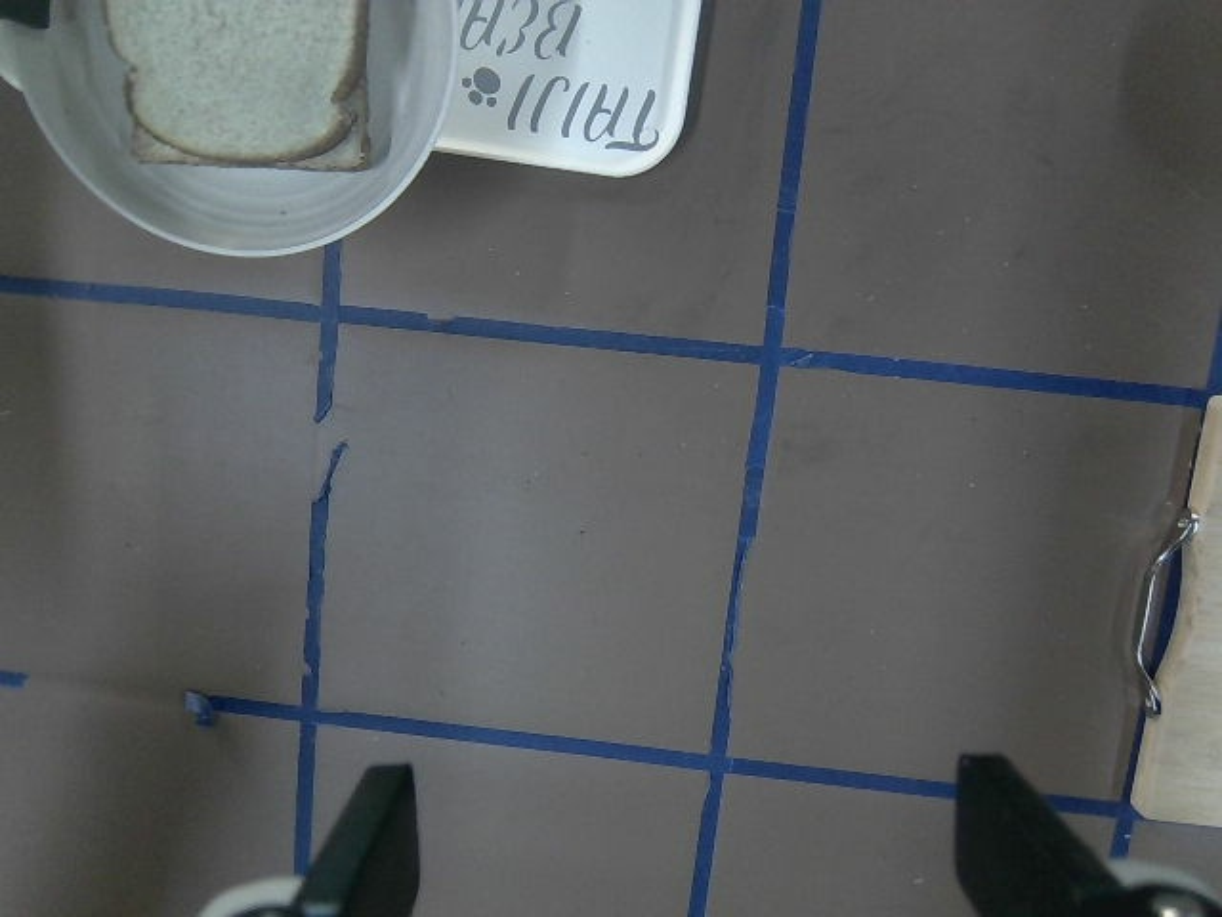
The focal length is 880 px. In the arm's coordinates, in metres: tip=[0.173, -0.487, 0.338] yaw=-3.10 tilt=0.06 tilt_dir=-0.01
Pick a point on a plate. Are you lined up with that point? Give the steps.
Plate: at (249, 220)
Where the gripper would land: (675, 506)
Offset right in the picture ≈ -0.200 m
Offset up in the picture ≈ 0.150 m
Picture right, in the arm's axes = (cos(yaw), sin(yaw)) = (cos(-3.10), sin(-3.10)) = (-0.999, -0.042)
Picture up, in the arm's axes = (-sin(yaw), cos(yaw)) = (0.042, -0.999)
Move = offset right × picture right + offset up × picture up = -0.200 × (-0.999, -0.042) + 0.150 × (0.042, -0.999) = (0.206, -0.141) m
New position = tip + move = (0.173, -0.487) + (0.206, -0.141) = (0.379, -0.628) m
Length of the move = √(0.206² + (-0.141)²) = 0.250 m
Lined up (within 0.02 m)? 0.250 ≥ 0.02, so no
